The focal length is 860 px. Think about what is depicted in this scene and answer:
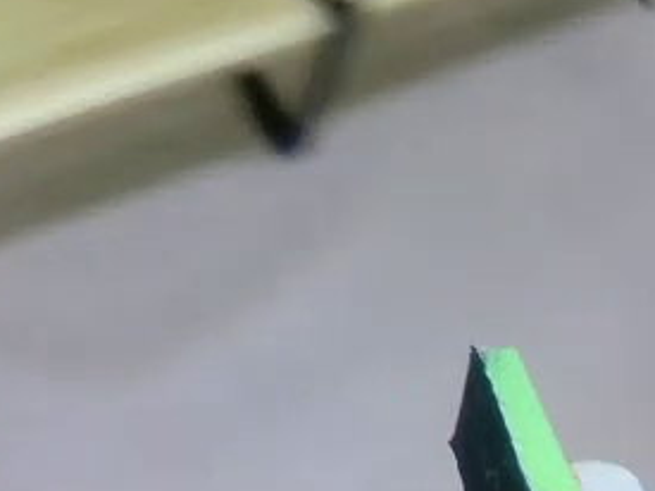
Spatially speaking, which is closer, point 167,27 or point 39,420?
point 167,27

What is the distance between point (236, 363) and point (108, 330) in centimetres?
8.8

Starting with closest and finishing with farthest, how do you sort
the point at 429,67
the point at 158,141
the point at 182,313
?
the point at 182,313 < the point at 158,141 < the point at 429,67

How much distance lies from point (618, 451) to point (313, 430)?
227 mm

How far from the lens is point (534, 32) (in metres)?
0.741

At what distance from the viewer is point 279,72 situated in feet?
2.191

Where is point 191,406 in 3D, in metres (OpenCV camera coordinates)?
(-0.086, 0.105, 0.551)

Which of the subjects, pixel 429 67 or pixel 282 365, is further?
pixel 429 67

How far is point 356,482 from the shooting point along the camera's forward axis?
55.4cm

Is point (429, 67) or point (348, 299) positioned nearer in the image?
point (348, 299)

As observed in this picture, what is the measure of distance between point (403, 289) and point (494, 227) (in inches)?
3.62

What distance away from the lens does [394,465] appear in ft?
1.851

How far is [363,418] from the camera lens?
1.878 feet

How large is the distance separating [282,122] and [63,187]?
0.171 m

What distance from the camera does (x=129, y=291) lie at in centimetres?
57.1

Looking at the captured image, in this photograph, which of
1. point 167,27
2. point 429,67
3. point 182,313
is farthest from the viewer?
point 429,67

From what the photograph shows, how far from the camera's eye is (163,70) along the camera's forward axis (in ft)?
1.508

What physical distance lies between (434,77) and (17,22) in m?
0.359

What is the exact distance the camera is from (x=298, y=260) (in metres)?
0.608

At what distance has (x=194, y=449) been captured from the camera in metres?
0.541

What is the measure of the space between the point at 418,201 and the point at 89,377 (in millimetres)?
272

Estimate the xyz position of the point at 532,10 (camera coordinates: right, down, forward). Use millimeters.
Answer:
(190, -207, 751)

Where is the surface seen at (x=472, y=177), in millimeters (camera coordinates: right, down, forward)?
(114, -51, 666)
